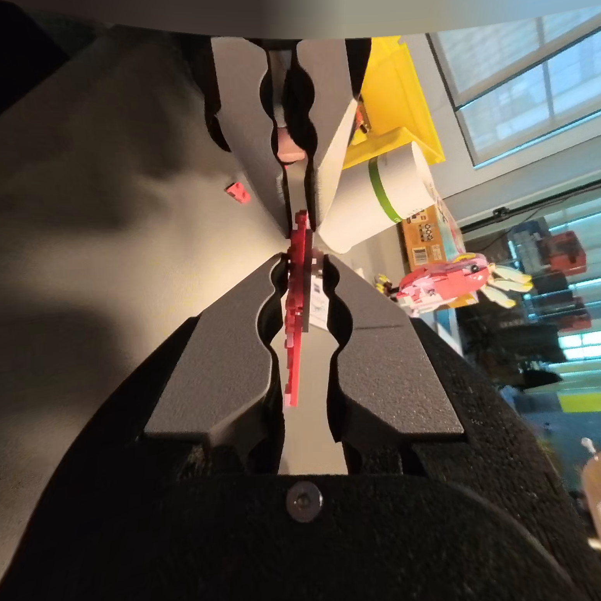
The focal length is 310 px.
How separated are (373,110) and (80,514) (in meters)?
0.652

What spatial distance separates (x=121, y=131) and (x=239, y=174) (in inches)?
3.49

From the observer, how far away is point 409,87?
0.513 m

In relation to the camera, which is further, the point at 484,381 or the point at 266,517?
the point at 484,381

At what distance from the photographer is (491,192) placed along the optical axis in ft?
10.470

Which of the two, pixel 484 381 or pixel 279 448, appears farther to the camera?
pixel 279 448

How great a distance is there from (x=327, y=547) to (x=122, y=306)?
14.4 cm

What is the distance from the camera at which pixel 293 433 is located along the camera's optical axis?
0.224m

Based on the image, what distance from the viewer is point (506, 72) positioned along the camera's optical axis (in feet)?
8.173

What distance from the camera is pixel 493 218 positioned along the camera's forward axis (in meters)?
0.947

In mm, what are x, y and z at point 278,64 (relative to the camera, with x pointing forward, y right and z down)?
(166, -12, -131)

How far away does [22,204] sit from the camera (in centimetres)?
13.1

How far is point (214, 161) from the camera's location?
0.226 m

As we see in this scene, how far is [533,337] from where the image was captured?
3410mm

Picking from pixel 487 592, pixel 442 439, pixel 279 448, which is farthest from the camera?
pixel 279 448

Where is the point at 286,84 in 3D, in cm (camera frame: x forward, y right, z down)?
(16.5, -0.8, -11.9)

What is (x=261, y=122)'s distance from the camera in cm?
13.3

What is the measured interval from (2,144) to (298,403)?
0.709 ft

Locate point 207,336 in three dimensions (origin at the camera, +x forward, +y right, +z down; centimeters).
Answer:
(9.0, -2.6, 1.0)

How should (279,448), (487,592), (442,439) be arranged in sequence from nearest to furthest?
(487,592) → (442,439) → (279,448)

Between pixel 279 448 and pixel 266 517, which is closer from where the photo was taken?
pixel 266 517

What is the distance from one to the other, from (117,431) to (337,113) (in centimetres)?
14.1

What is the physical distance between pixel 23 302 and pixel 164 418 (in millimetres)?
100
